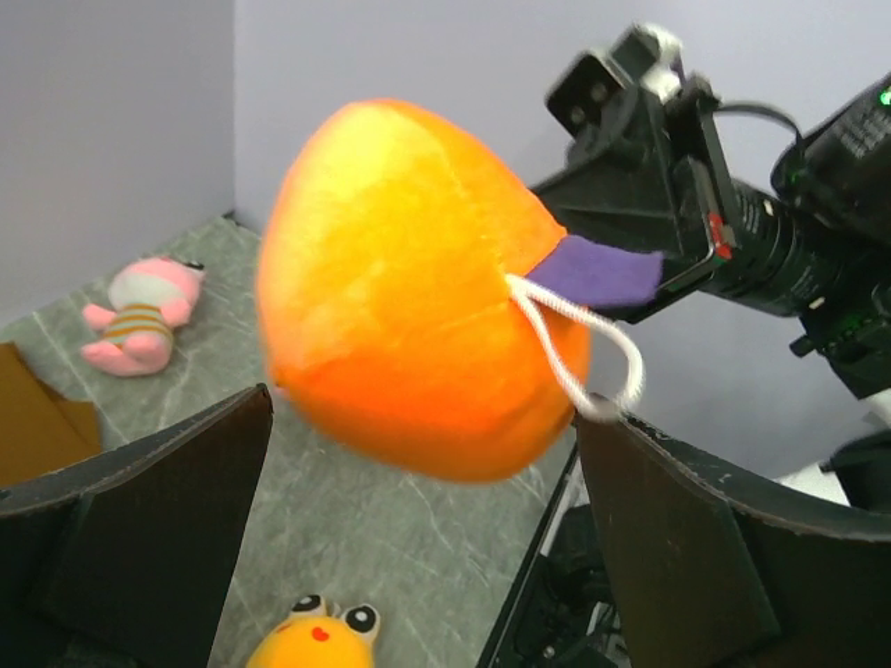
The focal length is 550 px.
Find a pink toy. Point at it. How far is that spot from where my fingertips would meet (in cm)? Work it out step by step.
Where the fingertips would meet: pixel (422, 402), depth ≈ 14.9 cm
Pink toy: pixel (153, 295), depth ≈ 68.5 cm
Ahead = object depth - fingertip depth = 68.5 - 14.9 = 53.6 cm
Right of the fingertips ≈ -36.1 cm
Down from the fingertips ≈ -7.1 cm
Distance = √(ahead² + right² + down²) = √(53.6² + (-36.1)² + (-7.1)²) = 65.0 cm
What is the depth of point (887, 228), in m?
0.247
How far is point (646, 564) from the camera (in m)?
0.097
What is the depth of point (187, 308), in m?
0.709
